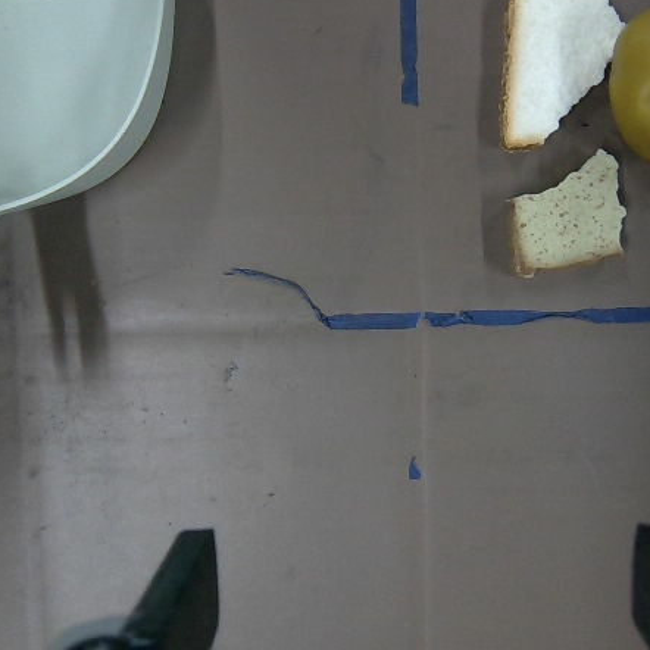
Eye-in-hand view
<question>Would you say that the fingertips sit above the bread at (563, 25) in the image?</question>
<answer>no</answer>
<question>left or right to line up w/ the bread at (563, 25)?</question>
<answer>right</answer>
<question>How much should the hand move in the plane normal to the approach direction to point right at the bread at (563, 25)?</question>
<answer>4.0 in to the right, 7.5 in up</answer>
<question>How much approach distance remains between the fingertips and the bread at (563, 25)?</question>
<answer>10.6 in</answer>
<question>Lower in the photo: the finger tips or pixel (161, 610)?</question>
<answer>pixel (161, 610)</answer>
